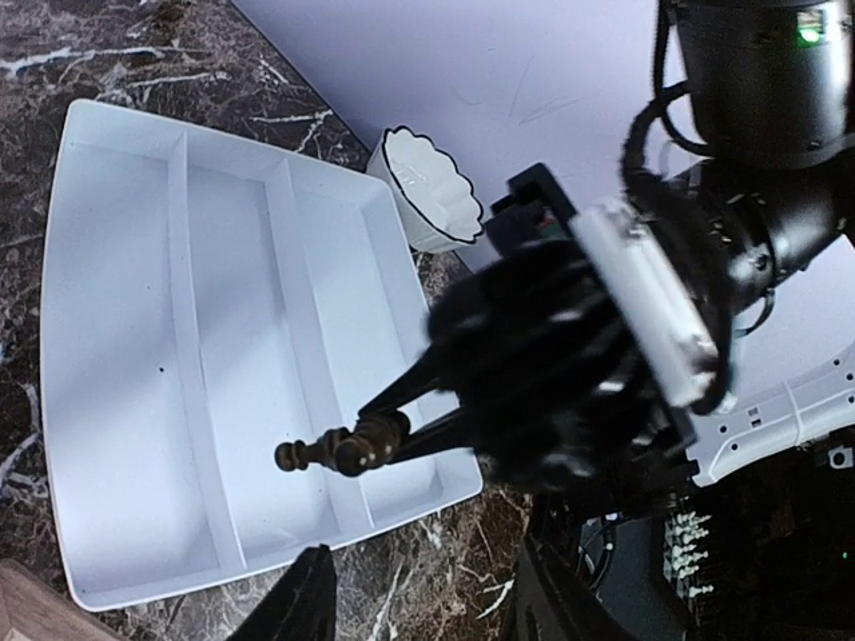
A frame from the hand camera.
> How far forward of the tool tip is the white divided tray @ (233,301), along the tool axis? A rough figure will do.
Looks like 19 centimetres.
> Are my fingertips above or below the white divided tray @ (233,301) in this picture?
The fingertips appear below the white divided tray @ (233,301) in the picture.
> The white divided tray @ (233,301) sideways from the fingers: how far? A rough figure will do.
Probably 12 centimetres to the left.
